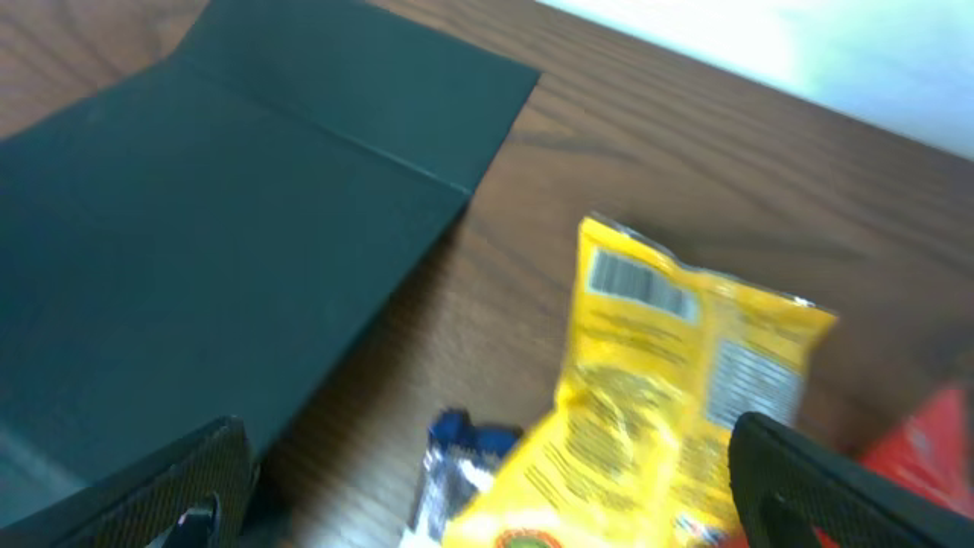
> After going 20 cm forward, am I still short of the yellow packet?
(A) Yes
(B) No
B
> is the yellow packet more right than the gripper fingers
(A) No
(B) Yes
B
